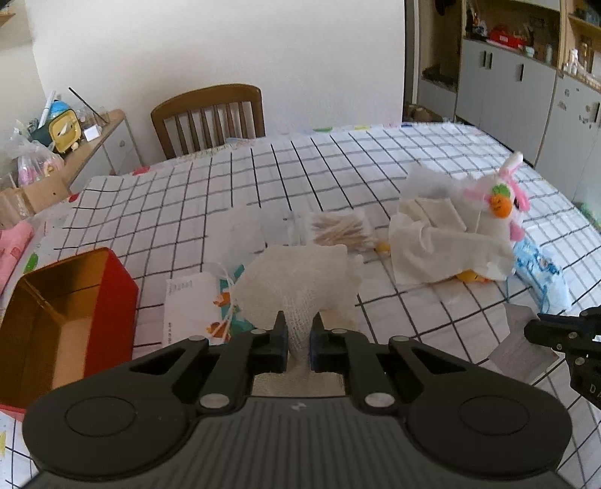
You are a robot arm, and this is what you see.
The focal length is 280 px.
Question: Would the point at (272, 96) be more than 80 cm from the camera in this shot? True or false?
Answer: True.

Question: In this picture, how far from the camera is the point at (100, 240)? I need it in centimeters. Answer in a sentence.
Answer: The camera is separated from the point at (100, 240) by 35.9 cm.

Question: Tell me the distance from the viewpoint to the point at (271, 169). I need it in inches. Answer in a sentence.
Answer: From the lens, the point at (271, 169) is about 17.1 in away.

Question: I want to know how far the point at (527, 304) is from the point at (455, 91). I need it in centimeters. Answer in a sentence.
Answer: The vector from the point at (527, 304) to the point at (455, 91) has a length of 265.3 cm.

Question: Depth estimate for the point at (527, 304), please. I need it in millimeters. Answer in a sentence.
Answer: Measured from the camera, the point at (527, 304) is 221 mm away.

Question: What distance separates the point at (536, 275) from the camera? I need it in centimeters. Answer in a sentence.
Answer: Measured from the camera, the point at (536, 275) is 23.5 cm away.

